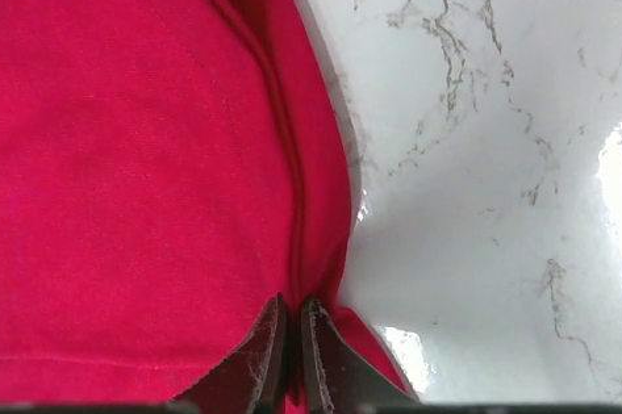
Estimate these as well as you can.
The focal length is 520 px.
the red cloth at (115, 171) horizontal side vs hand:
Left
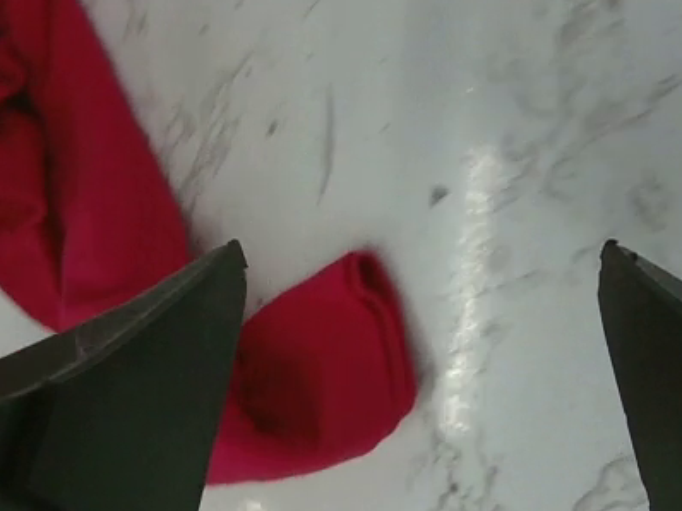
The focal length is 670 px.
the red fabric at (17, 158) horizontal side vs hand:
Left
